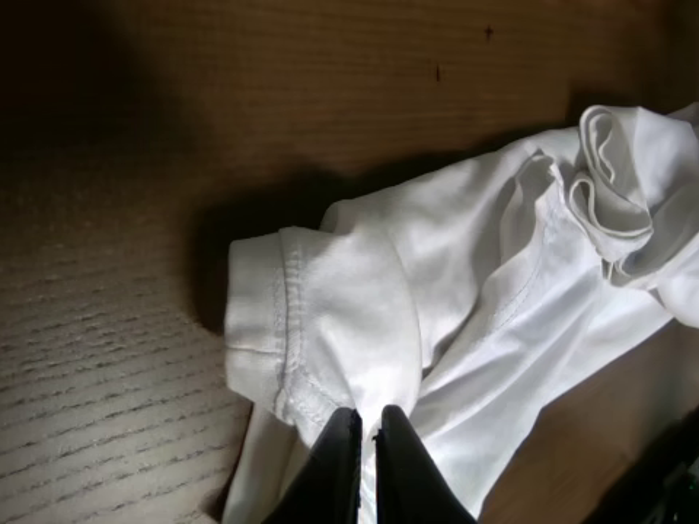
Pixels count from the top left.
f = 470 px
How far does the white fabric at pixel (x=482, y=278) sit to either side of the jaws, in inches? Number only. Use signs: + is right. 2.0
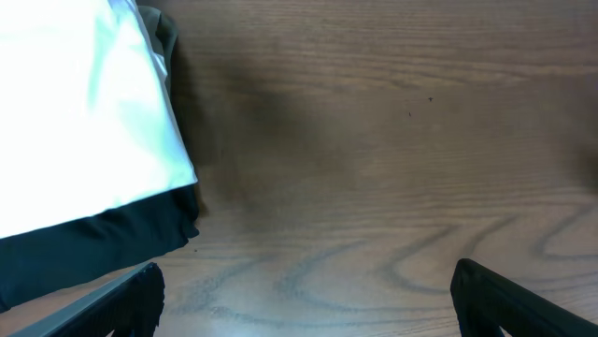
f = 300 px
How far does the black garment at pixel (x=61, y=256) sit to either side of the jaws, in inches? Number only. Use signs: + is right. -7.4
